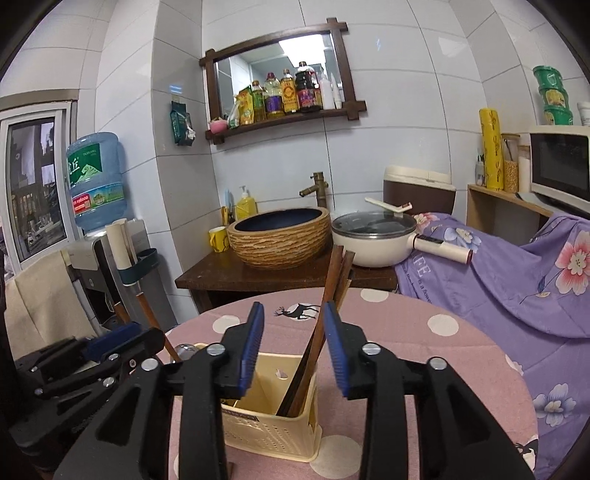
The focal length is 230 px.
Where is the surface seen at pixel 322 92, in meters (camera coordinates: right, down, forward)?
(0.116, -0.650, 0.776)

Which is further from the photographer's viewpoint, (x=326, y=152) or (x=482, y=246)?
(x=326, y=152)

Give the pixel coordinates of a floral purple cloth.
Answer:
(516,281)

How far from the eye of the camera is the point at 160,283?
2.960 feet

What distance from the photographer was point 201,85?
0.900m

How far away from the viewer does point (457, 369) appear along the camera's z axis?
0.263m

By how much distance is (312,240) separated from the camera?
2.369 feet

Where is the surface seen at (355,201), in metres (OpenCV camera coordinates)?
(0.280, -0.216, 1.005)

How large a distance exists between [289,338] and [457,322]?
0.358m

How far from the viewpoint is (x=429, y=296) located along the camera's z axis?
1.803 feet

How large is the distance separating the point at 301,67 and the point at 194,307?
114.6 cm

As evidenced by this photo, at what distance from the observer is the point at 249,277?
29.15 inches

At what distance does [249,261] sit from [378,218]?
0.454 metres

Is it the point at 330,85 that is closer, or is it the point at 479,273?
the point at 479,273

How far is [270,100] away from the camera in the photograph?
0.829 m

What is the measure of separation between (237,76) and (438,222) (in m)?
1.134

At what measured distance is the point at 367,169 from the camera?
94.0cm

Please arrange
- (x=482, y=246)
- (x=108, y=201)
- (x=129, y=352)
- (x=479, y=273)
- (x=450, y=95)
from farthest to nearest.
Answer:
1. (x=450, y=95)
2. (x=108, y=201)
3. (x=482, y=246)
4. (x=479, y=273)
5. (x=129, y=352)
